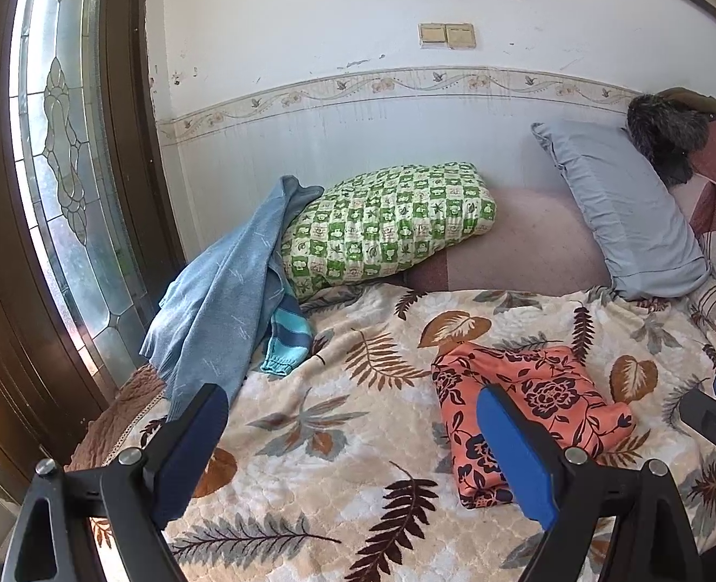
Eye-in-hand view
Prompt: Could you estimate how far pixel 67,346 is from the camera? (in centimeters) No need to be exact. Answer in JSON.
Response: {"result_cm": 63}

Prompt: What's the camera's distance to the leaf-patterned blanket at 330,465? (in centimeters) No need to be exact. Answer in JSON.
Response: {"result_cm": 38}

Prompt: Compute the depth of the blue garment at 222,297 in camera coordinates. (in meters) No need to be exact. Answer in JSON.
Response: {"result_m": 0.62}

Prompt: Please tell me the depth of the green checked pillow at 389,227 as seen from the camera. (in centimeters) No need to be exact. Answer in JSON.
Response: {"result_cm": 70}

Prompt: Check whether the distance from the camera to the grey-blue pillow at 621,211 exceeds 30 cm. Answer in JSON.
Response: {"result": true}

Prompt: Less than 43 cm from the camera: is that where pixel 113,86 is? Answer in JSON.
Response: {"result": false}

